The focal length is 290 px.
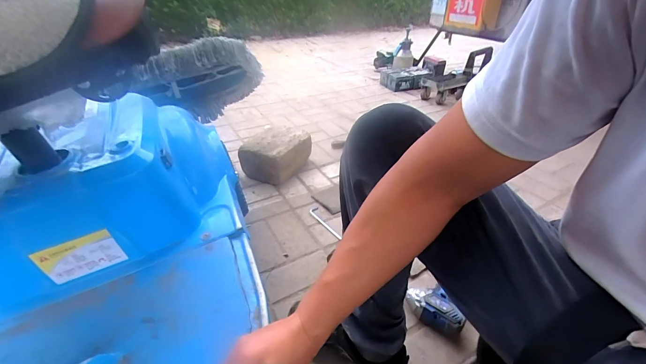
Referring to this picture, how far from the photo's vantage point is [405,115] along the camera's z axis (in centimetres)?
39.5

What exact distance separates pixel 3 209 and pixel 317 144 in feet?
3.434

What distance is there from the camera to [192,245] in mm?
536

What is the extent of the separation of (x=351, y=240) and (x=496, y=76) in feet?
0.689

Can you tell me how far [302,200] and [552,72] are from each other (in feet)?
2.849

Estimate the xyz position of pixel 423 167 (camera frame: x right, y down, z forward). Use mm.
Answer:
(101, -15, 293)

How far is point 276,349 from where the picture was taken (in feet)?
1.009

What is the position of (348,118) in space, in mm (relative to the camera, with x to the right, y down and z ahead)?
(141, -350, 1609)

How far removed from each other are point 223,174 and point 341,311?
0.453 m

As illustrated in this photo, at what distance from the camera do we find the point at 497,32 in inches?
71.79

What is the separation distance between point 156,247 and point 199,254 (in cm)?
8.1

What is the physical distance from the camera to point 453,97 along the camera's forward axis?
1755mm

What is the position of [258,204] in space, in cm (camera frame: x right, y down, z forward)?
(-22.1, 7.6, 100.0)

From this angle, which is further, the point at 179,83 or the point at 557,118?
the point at 179,83

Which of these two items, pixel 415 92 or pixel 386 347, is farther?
pixel 415 92

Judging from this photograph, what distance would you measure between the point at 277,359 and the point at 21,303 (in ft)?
1.511

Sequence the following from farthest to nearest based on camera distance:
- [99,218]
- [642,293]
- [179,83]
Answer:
[179,83] → [99,218] → [642,293]

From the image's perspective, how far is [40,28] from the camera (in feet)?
1.475

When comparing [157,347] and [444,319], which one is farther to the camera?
[444,319]

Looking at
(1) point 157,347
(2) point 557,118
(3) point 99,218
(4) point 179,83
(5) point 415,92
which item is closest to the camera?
(2) point 557,118

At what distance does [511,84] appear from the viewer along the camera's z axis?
0.217 m

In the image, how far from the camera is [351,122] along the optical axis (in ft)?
5.250

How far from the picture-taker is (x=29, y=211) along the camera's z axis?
0.430 meters
